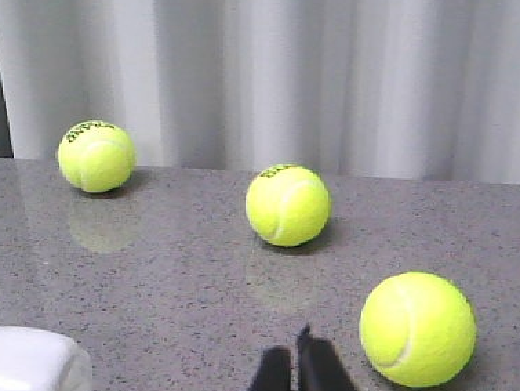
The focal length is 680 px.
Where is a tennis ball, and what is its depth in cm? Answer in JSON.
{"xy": [418, 328], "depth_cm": 37.3}
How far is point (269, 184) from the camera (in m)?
0.53
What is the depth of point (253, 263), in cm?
52.9
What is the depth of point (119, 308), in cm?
47.2
